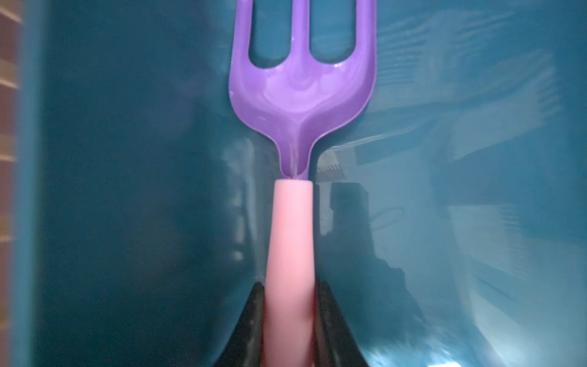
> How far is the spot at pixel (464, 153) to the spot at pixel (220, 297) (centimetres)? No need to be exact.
12
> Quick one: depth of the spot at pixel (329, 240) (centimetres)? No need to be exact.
10
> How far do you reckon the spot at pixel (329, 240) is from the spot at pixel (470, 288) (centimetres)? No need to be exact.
6
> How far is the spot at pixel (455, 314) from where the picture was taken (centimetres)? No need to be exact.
9
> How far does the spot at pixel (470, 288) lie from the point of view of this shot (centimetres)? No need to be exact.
9
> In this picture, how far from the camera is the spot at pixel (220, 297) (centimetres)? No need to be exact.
9
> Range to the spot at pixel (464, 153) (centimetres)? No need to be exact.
9
